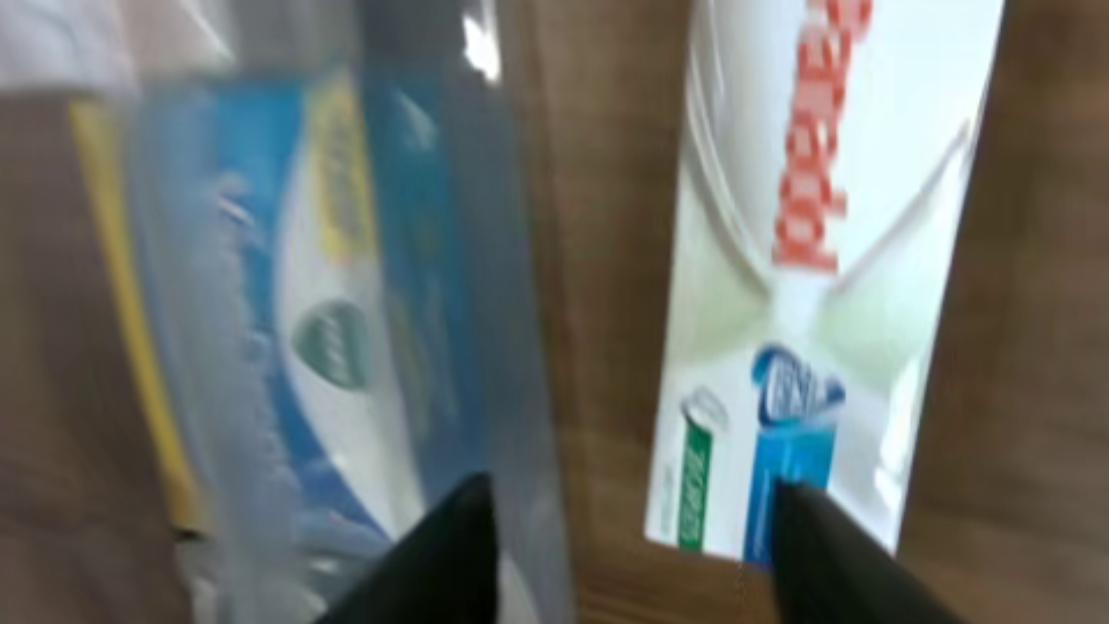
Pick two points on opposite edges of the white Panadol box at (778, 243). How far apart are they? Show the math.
Real size: about 4.8 cm
Edges: (675, 233), (949, 261)
Size in pixels = sqrt((949 - 675)^2 + (261 - 233)^2) = 275 px
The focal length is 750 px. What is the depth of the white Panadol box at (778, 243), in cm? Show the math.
Depth = focal length * real size / size in pixels = 750 * 4.8 / 275 = 13.1 cm
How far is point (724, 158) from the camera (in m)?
0.133
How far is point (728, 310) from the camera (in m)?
0.139
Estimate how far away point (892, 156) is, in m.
0.124
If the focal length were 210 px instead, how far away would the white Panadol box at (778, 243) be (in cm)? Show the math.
Depth = focal length * real size / size in pixels = 210 * 4.8 / 275 = 3.7 cm
